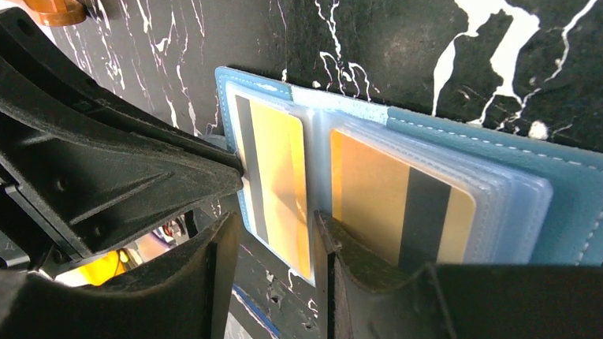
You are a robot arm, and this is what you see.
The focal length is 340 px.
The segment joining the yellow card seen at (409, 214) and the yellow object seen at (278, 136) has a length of 65 millimetres.
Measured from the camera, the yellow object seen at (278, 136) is 143 millimetres away.
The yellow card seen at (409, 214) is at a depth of 101 millimetres.
